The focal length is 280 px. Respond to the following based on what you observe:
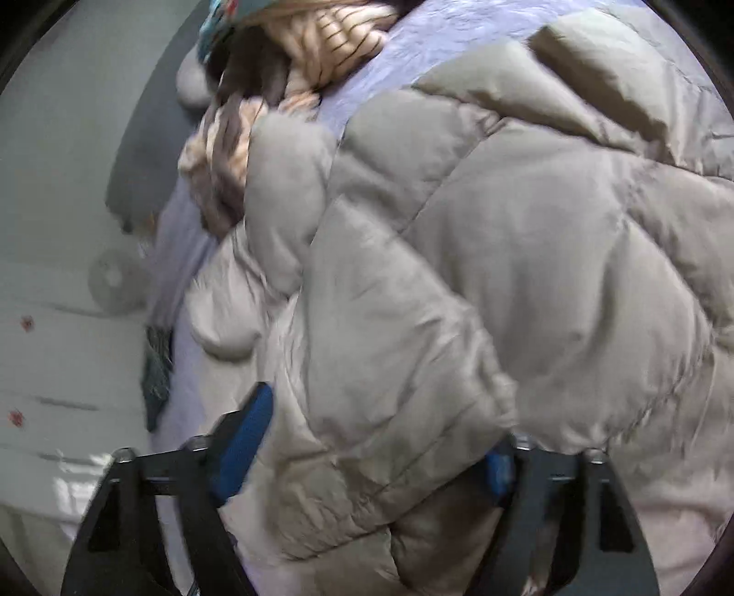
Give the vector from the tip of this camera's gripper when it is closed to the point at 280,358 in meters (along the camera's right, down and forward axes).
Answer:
(-0.048, -0.010, 0.025)

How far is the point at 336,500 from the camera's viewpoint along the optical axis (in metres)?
0.113

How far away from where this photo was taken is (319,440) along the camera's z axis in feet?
0.428

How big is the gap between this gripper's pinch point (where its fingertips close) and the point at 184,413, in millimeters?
424

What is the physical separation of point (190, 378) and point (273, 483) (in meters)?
0.310

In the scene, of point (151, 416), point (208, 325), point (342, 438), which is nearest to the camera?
point (342, 438)

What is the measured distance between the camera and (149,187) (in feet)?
3.410

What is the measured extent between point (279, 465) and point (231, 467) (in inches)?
3.61

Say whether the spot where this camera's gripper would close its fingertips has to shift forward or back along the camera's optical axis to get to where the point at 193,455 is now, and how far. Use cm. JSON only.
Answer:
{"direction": "back", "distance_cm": 6.4}

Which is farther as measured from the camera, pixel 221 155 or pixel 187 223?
pixel 187 223

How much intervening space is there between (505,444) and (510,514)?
0.088 feet

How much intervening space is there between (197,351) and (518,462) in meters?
0.415

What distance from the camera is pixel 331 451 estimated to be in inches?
4.89

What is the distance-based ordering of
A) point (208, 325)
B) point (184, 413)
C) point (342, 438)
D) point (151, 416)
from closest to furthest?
point (342, 438)
point (208, 325)
point (184, 413)
point (151, 416)

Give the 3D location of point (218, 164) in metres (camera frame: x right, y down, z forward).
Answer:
(-0.156, -0.160, 0.245)

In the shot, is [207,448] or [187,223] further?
[187,223]

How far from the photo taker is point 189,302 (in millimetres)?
234

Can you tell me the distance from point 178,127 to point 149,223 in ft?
1.881

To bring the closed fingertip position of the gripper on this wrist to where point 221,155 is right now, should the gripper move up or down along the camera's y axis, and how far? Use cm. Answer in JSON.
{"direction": "up", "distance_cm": 20.9}

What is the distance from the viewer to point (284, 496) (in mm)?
139

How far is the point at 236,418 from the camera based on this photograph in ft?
0.277

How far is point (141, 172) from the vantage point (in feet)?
3.182

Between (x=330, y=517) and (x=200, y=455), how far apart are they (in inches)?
3.24

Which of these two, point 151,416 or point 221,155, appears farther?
point 151,416

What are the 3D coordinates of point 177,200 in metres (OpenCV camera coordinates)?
(-0.800, -0.486, 0.952)

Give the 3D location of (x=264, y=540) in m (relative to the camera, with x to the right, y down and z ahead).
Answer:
(-0.072, 0.168, 0.146)

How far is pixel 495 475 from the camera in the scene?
0.210 ft
